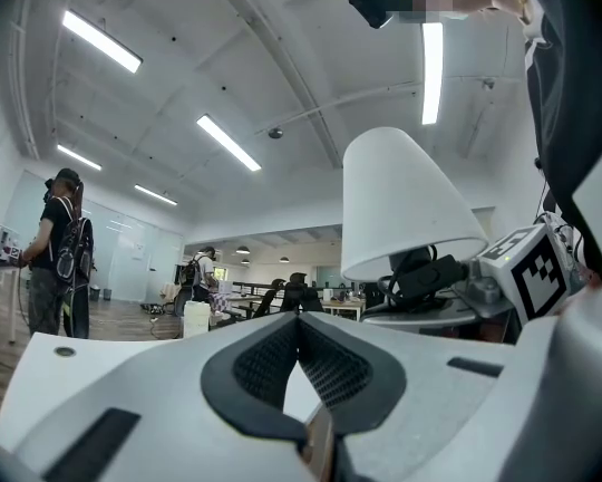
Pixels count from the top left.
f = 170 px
Q1. What's the depth of the spot at pixel 244,116 in this frame? No need to be exact.
A1. Approx. 2.3m.

Q2. need distance the spot at pixel 244,116 to the spot at pixel 299,199
No need to be exact.
A2. Approx. 1.9m.

Q3. The spot at pixel 298,145 or the spot at pixel 316,266, farther from camera?
A3. The spot at pixel 316,266.

Q4. Give me the depth of the spot at pixel 327,109. No need to be exact.
A4. Approx. 2.0m.

Q5. distance camera the spot at pixel 220,166
No need to be exact.
A5. Approx. 3.5m.

Q6. What's the distance to the spot at pixel 299,199 from the camera position? No need to be exact.
A6. Approx. 3.4m.

